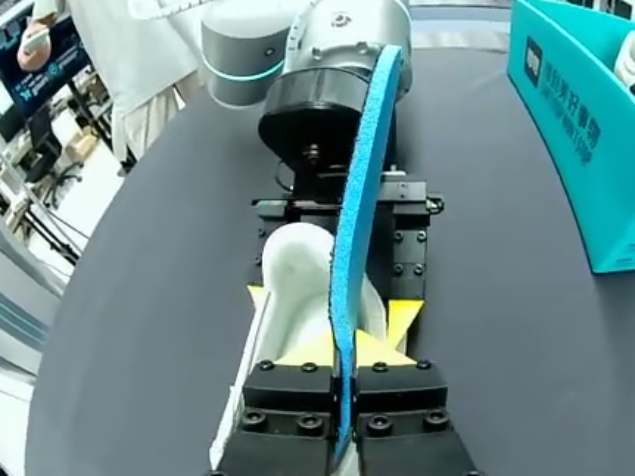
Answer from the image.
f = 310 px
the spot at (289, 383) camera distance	0.079 meters
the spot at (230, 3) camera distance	0.209 meters
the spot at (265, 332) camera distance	0.161 meters
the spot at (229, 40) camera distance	0.234 meters
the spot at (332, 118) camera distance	0.143 meters
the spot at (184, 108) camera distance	0.607 meters
